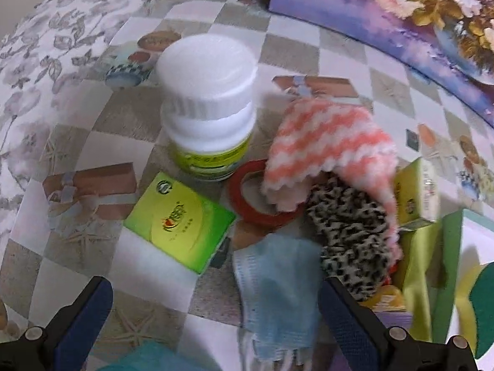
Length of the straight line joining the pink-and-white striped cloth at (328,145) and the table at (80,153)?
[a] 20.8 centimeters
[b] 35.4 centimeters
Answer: a
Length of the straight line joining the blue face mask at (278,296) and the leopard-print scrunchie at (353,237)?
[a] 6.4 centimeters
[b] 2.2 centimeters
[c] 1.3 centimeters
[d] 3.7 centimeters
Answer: a
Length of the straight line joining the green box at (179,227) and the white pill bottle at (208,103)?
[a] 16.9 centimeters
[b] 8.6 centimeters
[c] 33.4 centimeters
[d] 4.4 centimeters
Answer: b
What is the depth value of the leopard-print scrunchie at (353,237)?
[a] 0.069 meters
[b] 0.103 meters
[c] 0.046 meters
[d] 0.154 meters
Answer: d
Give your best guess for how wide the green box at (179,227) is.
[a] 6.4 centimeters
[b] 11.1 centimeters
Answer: a
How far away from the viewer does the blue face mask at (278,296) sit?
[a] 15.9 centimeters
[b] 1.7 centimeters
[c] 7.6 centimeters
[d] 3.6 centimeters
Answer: a
